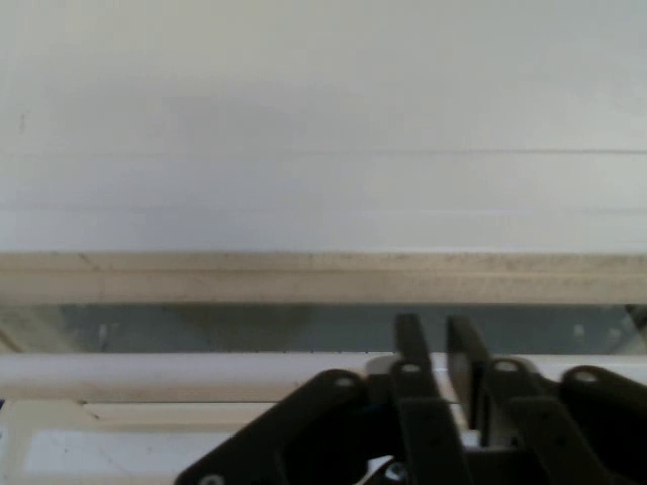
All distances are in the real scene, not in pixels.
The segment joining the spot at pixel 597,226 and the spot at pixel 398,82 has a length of 5.1 in.
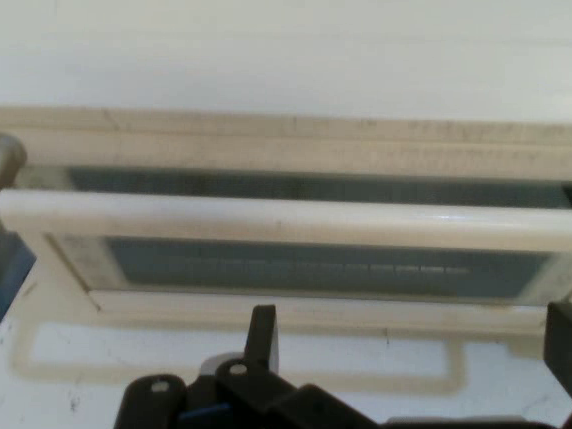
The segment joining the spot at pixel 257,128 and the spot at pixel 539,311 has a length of 11.5 in.
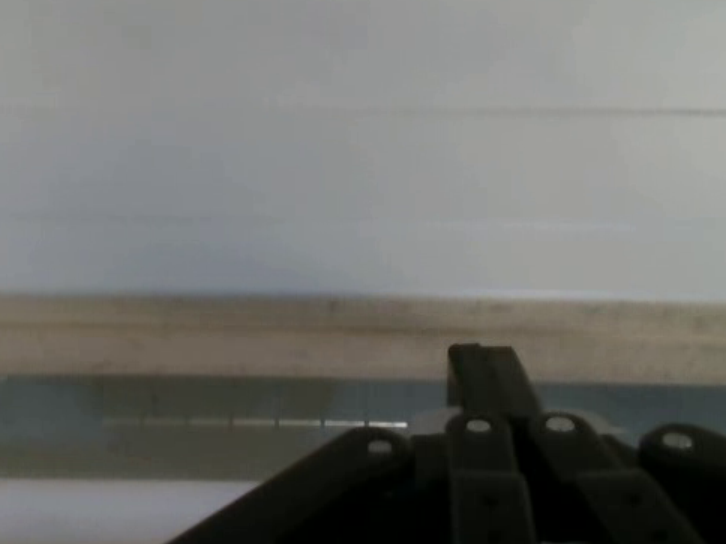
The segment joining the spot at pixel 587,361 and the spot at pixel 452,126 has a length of 3.1 in.
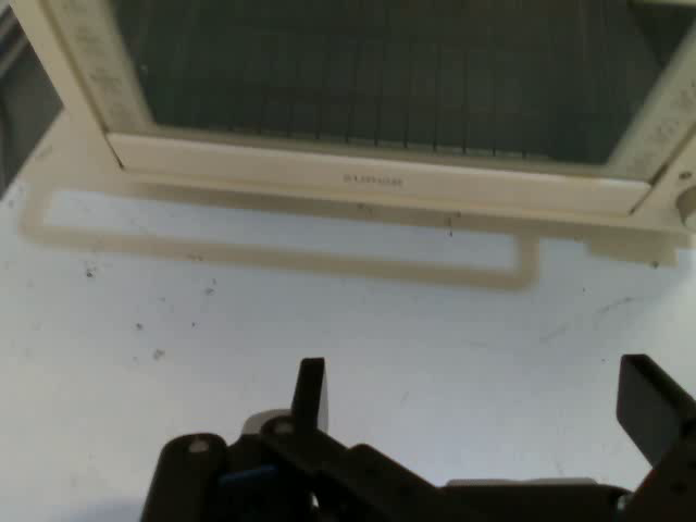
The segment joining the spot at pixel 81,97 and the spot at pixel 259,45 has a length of 4.6 in.
